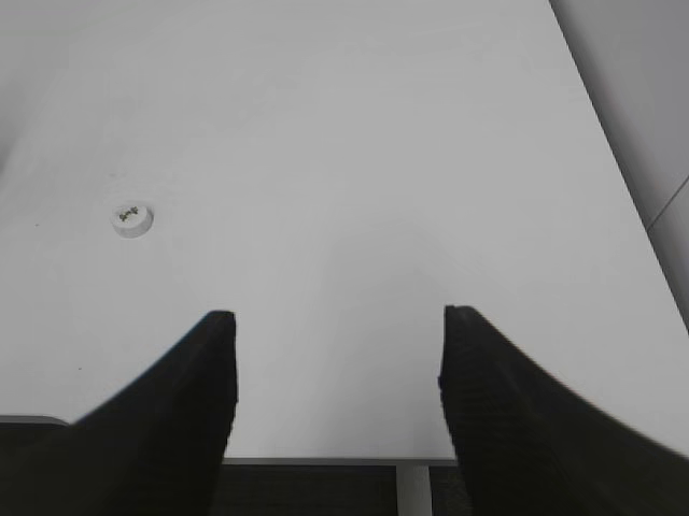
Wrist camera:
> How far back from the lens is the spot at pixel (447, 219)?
17.1 inches.
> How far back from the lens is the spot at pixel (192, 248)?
16.2 inches.
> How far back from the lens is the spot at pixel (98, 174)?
17.9 inches.
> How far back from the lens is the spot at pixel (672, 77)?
17.6 inches.
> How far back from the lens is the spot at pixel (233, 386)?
4.5 inches.
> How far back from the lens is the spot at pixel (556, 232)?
16.9 inches.
